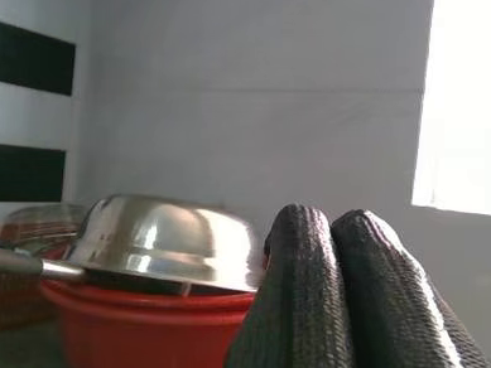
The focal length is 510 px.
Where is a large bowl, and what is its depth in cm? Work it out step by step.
Pixel: (158, 238)
Endpoints: (81, 227), (255, 252)
Size in the image = sqrt((255 - 81)^2 + (252 - 227)^2) = 176 px
Physical size: about 17.1 cm
Depth = focal length * physical size / size in the image = 510 * 17.1 / 176 = 49.6 cm
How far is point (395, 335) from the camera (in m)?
0.061
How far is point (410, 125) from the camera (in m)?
0.622
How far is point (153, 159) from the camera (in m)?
0.829
